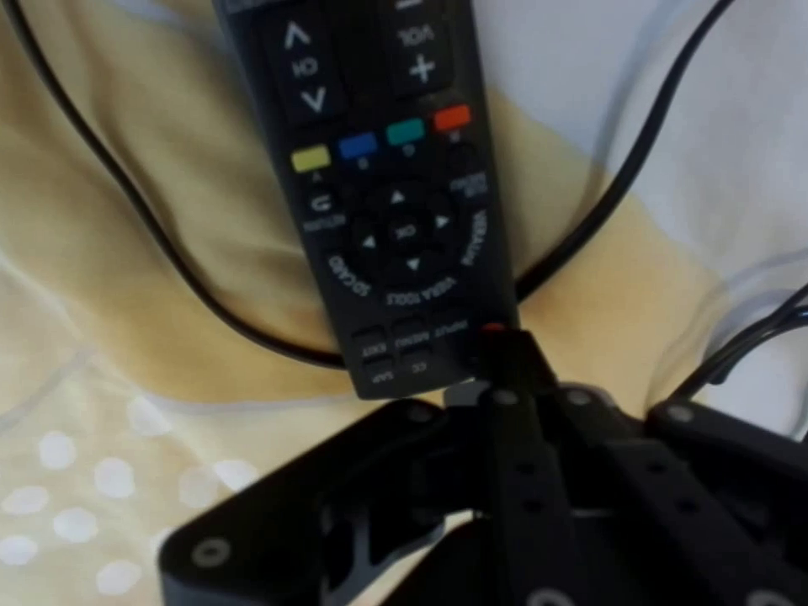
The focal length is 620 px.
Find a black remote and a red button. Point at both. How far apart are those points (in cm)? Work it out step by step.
Black remote: pixel (402, 268), depth ≈ 15.1 cm
Red button: pixel (494, 329), depth ≈ 16.4 cm
Difference in the image plane ≈ 2.9 cm
Depth difference = 16.4 - 15.1 = 1.3 cm
Distance = √(difference in the image plane² + depth difference²) = √(2.9² + 1.3²) = 3.2 cm
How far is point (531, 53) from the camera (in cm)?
14.3
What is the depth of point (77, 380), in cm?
17.0
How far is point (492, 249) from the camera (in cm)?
15.3
